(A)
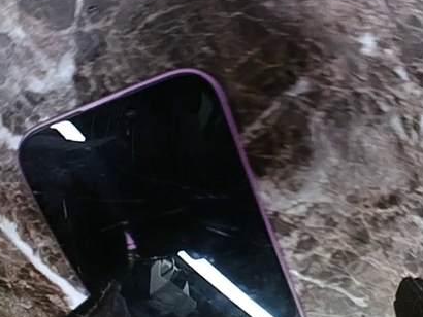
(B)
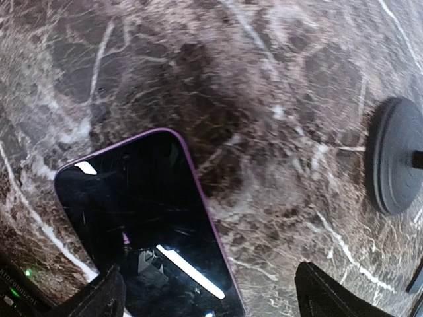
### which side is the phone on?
left

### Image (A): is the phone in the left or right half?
left

